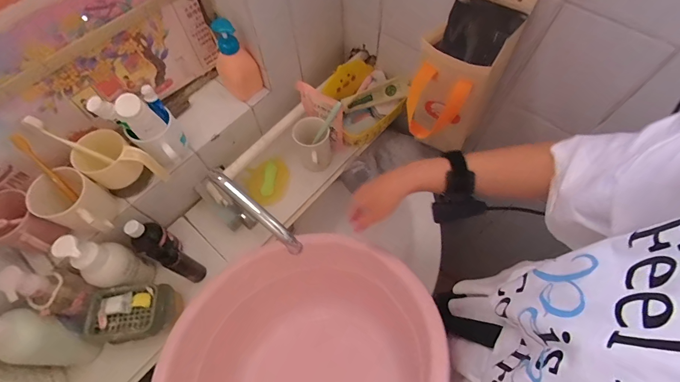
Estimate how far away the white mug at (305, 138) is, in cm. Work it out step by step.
Edges: (304, 117), (323, 170)
True size ≈ 12.4 cm
Apparent size = √((323 - 304)² + (170 - 117)²) = 56 px
Focal length ≈ 330 px
Depth = focal length · true size / apparent size = 330 · 12.4 / 56 = 73.1 cm
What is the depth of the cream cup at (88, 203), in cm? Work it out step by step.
Edges: (31, 183), (118, 215)
True size ≈ 15.0 cm
Apparent size = √((118 - 31)² + (215 - 183)²) = 93 px
Depth = focal length · true size / apparent size = 330 · 15.0 / 93 = 53.2 cm
